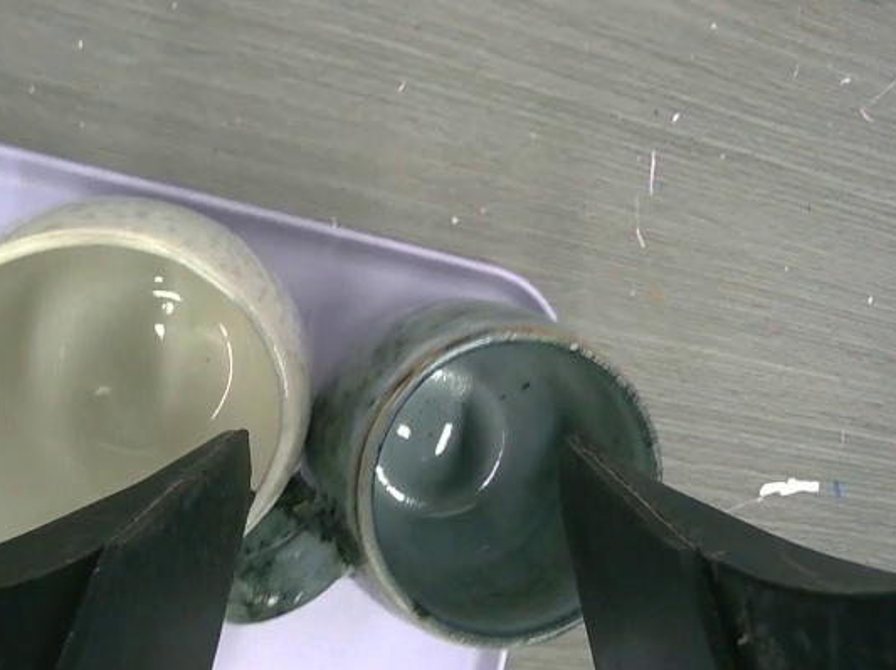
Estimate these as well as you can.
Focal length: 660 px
1. If you traced a finger across the picture starting from its right side, would it hit the cream-white cup located at <113, 333> after the grey-green cup located at <442, 422>?
yes
2. If this photo were flipped top-to-bottom, would the grey-green cup located at <442, 422> appear to the left or right of the cream-white cup located at <113, 333>?
right
